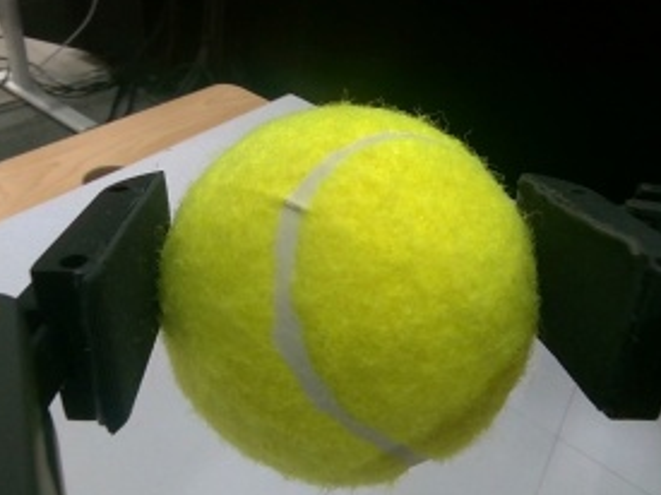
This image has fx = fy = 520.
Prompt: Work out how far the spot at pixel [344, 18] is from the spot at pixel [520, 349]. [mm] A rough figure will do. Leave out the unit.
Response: 1356

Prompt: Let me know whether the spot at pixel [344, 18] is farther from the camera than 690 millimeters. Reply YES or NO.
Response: YES

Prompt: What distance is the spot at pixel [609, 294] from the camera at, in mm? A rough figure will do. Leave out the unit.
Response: 83

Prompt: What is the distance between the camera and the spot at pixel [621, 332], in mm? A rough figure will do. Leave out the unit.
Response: 80

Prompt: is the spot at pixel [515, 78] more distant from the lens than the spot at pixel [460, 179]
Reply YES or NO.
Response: YES

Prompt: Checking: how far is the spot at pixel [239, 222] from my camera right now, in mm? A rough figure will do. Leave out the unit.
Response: 81

